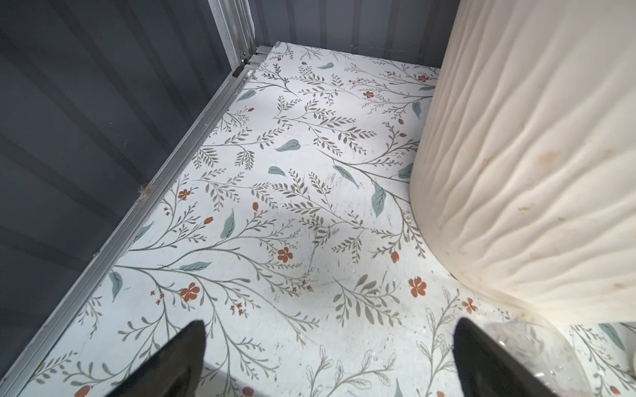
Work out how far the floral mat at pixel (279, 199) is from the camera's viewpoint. 28.2cm
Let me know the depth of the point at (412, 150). 30.6cm
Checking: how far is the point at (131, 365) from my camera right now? 21.3cm
